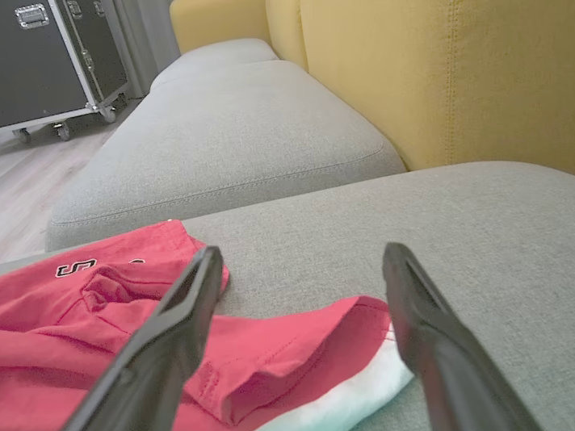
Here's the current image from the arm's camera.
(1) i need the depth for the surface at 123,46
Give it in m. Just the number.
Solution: 3.235
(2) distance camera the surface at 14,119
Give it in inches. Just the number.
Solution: 93.9
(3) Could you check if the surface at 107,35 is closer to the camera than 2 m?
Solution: no
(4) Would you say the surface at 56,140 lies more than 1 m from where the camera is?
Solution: yes
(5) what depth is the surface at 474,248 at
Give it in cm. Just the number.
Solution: 27.8
